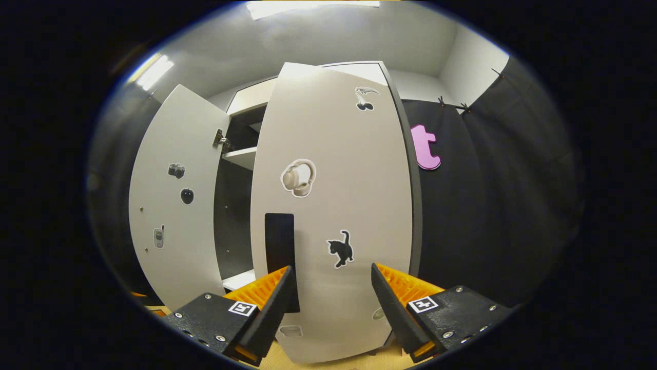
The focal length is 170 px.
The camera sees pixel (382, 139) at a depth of 11 in.
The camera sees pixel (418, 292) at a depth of 3 in.
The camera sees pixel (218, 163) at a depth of 16 in.
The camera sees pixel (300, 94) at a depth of 11 in.
